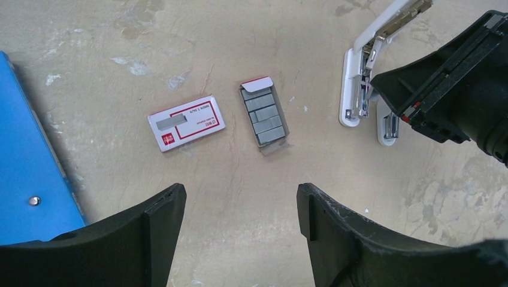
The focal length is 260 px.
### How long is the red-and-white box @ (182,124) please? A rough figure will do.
3 inches

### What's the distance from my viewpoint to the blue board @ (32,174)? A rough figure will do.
8 inches

